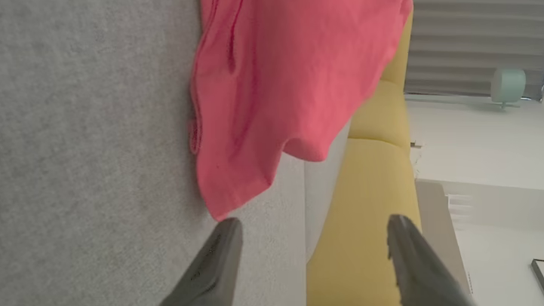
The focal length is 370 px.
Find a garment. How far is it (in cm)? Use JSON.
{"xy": [290, 44], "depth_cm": 17.1}
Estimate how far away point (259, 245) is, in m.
0.303
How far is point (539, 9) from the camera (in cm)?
323.0
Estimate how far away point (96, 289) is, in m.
0.147
